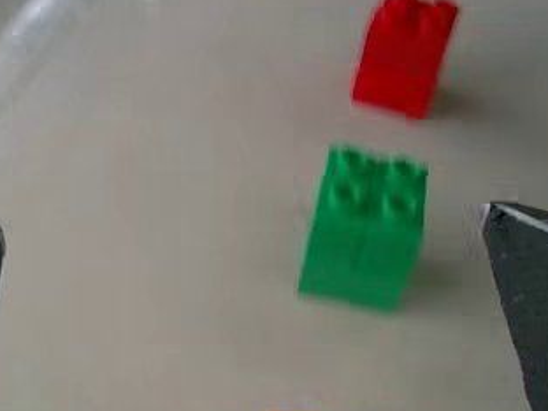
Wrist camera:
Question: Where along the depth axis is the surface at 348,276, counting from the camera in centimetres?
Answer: 20.9

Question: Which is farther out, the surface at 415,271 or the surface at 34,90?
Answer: surface at 34,90

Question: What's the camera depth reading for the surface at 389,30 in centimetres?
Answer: 26.4

